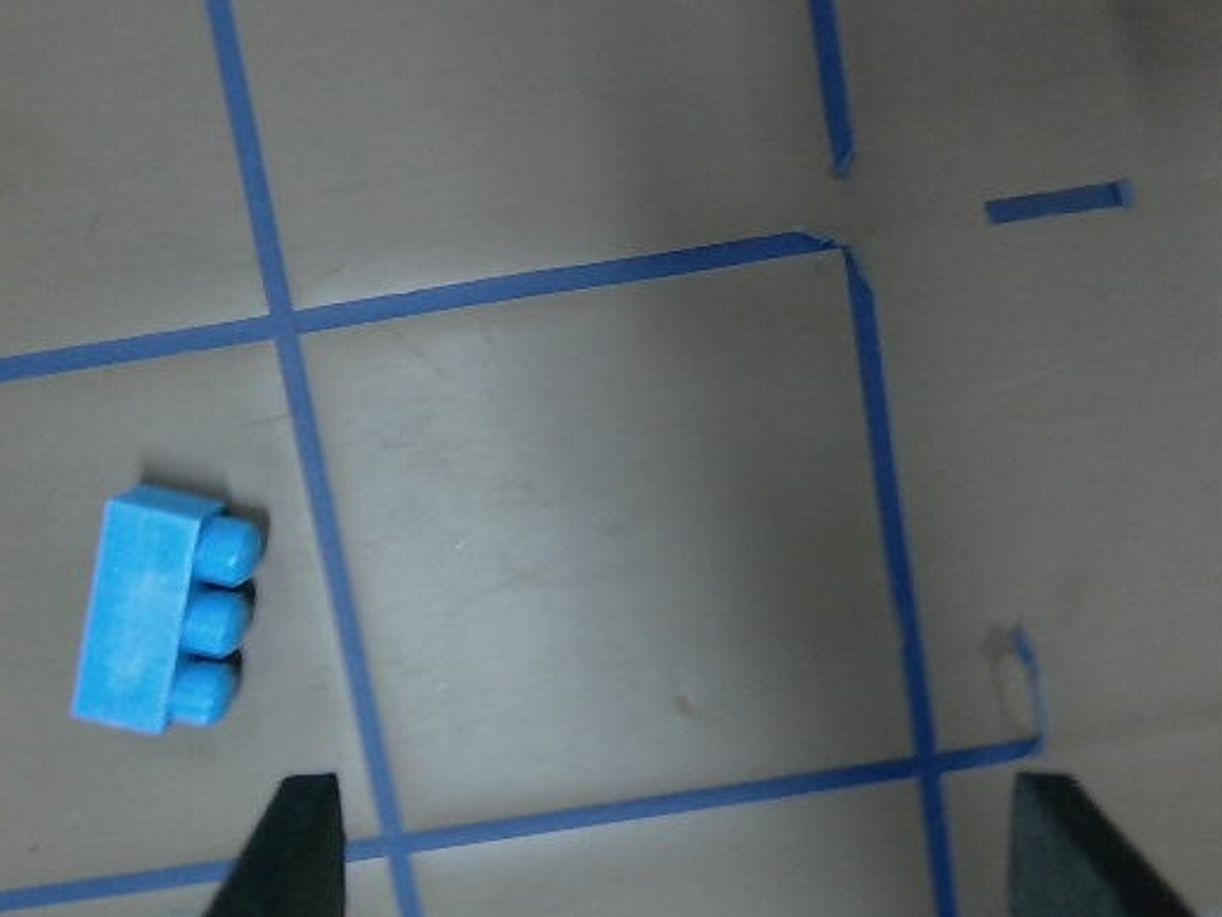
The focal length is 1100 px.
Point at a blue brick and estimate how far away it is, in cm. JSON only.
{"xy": [169, 619], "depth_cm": 44.7}
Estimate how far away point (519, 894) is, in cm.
49.7
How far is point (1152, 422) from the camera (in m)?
0.470
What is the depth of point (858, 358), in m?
0.466
